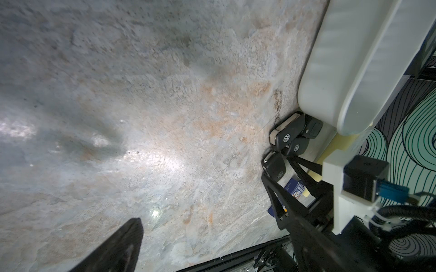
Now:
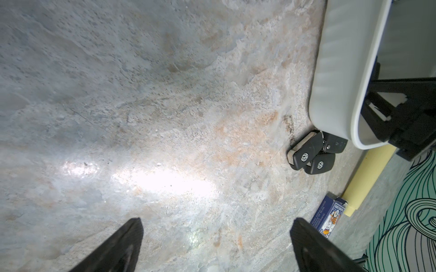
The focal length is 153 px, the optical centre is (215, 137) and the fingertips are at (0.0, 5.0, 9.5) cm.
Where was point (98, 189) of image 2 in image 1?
[17, 145]
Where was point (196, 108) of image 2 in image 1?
[182, 52]
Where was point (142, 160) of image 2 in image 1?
[97, 111]
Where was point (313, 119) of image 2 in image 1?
[300, 99]
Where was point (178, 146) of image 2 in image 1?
[152, 100]
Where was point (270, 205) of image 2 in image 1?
[244, 184]
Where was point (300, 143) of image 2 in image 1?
[284, 124]
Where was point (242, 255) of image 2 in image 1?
[210, 231]
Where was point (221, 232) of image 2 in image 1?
[193, 209]
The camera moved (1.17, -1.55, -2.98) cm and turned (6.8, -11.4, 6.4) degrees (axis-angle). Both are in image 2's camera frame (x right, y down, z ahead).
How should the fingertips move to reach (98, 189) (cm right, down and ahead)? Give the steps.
In image 1: (17, 145)
Lens distortion: small
Corrected for the turn = (17, 145) rotated by (-6.8, 11.4, -6.4) degrees = (82, 177)
Parallax in x = 82 - 98 = -16 px
Pixels from centre = 82 - 215 = -133 px
Depth = (focal length × move right - pixels from centre × move ahead) / parallax = (153 × 1.17 - (-133) × (-2.98)) / (-16) = (179.01 - 396.34) / (-16) = -217.33 / (-16) = 13.6 cm
Right of the camera ≈ -10.4 cm
Down from the camera ≈ 4.3 cm
Offset = (right, down, depth) - fingertips = (-10.4, 4.3, 13.6) - (0.0, 5.0, 9.5) = (-10.4, -0.7, 4.1) cm
Is that point where the fingertips would close? no
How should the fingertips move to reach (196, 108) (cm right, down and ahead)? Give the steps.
In image 1: (182, 52)
Lens distortion: small, but non-square pixels can throw off triangulation
Depth by eye ≈ 15.1 cm
Right of the camera ≈ -1.8 cm
Down from the camera ≈ -2.7 cm
Offset = (right, down, depth) - fingertips = (-1.8, -2.7, 15.1) - (0.0, 5.0, 9.5) = (-1.8, -7.7, 5.6) cm
Is that point where the fingertips would close? no
